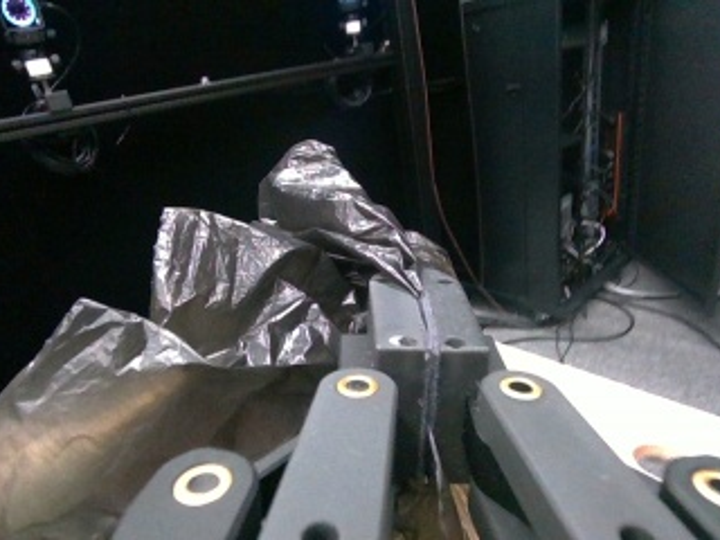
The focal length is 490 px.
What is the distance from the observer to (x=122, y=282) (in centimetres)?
117.1

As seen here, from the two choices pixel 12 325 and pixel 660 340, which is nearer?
pixel 12 325

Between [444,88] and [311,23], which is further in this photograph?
[444,88]

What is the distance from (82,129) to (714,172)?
174.6cm

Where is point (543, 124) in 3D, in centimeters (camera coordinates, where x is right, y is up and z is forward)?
(56.6, 44.9, 150.5)

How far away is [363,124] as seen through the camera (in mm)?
1510

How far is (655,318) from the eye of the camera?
5.798ft

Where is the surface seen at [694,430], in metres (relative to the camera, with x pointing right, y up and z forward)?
(0.323, -0.156, 0.469)

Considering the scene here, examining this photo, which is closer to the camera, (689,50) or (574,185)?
(689,50)

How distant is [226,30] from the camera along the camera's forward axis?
3.934ft

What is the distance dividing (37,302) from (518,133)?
140.2 cm

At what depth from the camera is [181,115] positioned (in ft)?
3.822

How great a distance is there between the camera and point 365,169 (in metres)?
1.551

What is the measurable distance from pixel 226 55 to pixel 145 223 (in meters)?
0.463

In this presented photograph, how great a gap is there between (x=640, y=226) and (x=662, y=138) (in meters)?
0.360

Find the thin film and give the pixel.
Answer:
(336, 230)

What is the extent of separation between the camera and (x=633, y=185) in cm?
185.4

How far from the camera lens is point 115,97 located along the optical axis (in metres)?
1.076
